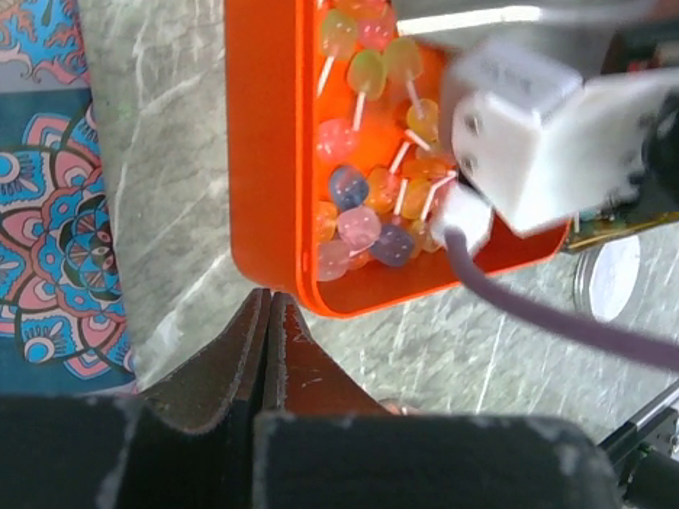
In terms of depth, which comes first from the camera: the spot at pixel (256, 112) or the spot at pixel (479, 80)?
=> spot at pixel (479, 80)
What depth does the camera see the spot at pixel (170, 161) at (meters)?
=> 0.228
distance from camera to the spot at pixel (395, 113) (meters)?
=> 0.294
